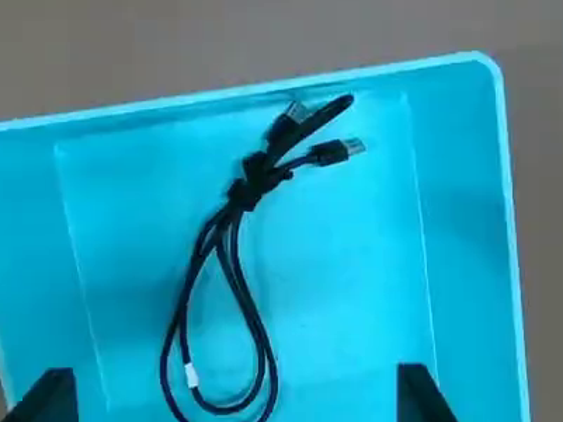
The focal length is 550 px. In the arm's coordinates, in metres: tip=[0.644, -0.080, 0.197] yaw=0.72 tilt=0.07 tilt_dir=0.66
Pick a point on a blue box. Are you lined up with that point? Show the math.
Blue box: at (379, 254)
Going straight down, the gripper lands at: (238, 232)
Gap right in the image ≈ 0.090 m
Gap up in the image ≈ -0.018 m
Image right, in the arm's axes = (cos(yaw), sin(yaw)) = (cos(0.72), sin(0.72)) = (0.752, 0.659)
Image up, in the arm's axes = (-sin(yaw), cos(yaw)) = (-0.659, 0.752)
Move = gap right * image right + gap up * image up = 0.090 * (0.752, 0.659) + (-0.018) * (-0.659, 0.752) = (0.080, 0.046) m
Target = tip + move = (0.644, -0.080) + (0.080, 0.046) = (0.724, -0.034) m
Length of the move = sqrt(0.080^2 + 0.046^2) = 0.092 m
Lined up (within 0.02 m)? 0.092 >= 0.02, so no
